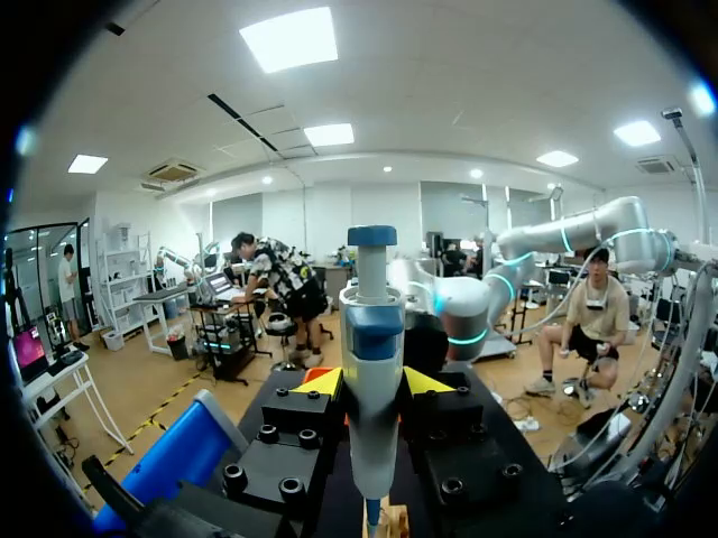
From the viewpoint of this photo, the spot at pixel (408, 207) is 5.2 metres away.
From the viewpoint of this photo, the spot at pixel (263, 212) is 5.1 metres away.
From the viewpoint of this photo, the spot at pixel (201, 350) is 2.2 metres away.
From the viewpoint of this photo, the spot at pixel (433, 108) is 2.1 metres away.
